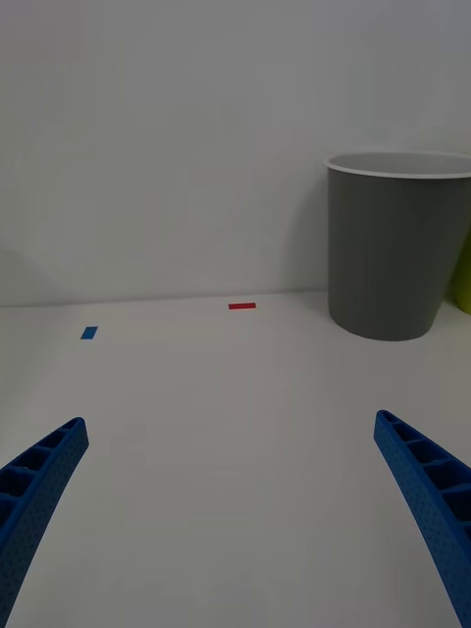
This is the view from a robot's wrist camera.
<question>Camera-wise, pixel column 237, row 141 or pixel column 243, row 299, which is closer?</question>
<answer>pixel column 237, row 141</answer>
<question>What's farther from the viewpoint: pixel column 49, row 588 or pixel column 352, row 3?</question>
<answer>pixel column 352, row 3</answer>
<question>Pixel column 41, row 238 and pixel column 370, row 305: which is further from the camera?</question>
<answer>pixel column 41, row 238</answer>
